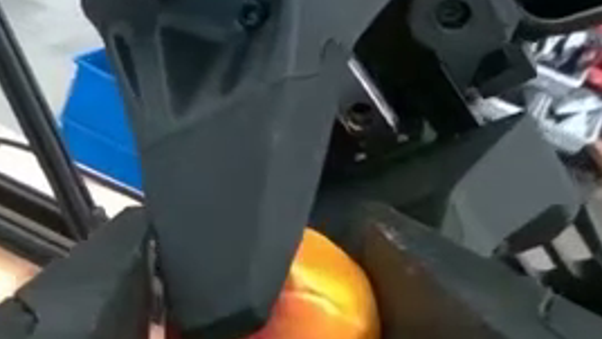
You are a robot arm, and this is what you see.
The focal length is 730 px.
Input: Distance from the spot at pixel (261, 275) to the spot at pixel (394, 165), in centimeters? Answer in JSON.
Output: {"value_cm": 7.3}
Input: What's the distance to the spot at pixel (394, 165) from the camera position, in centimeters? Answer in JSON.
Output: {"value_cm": 16.0}
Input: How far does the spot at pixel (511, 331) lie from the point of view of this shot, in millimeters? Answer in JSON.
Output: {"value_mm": 71}
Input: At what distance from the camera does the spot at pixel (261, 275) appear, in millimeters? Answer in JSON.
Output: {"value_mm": 92}
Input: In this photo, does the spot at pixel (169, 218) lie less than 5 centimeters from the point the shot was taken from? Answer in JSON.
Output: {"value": false}
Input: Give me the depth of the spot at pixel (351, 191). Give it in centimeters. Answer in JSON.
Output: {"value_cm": 15.4}
